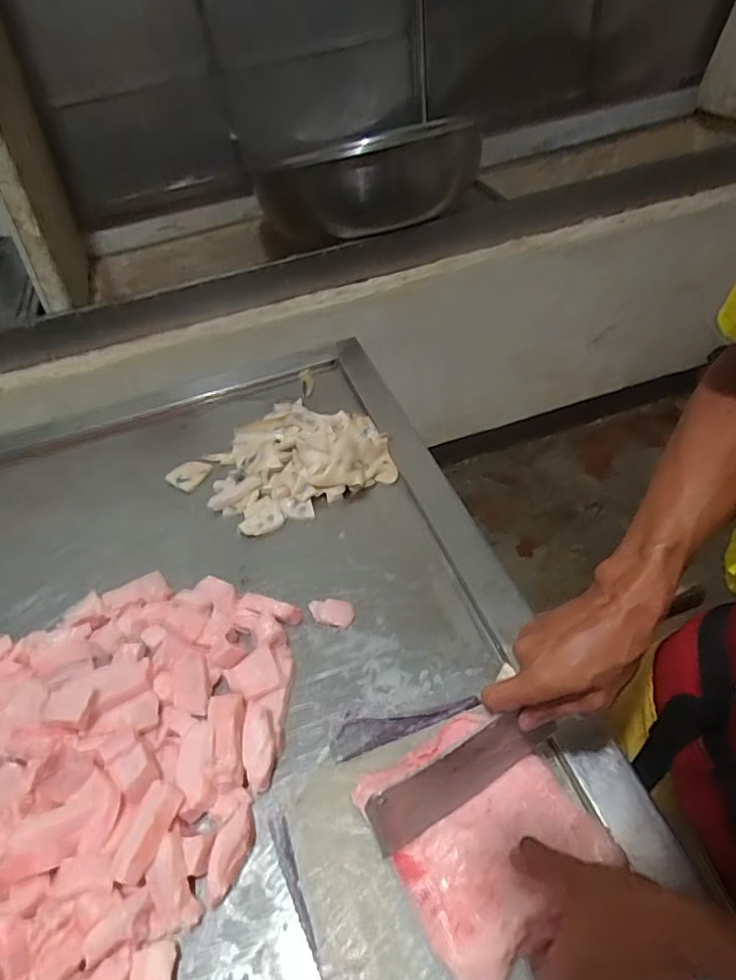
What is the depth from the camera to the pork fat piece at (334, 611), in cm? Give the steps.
Edge pixels: (308, 609), (354, 616)
Physical size across the line of sight: about 5.4 cm
Size in the image = sqrt((354 - 308)^2 + (616 - 609)^2) = 47 px
Focal length: about 570 px
Distance from the camera = focal length * physical size / size in the image = 570 * 5.4 / 47 = 65.5 cm
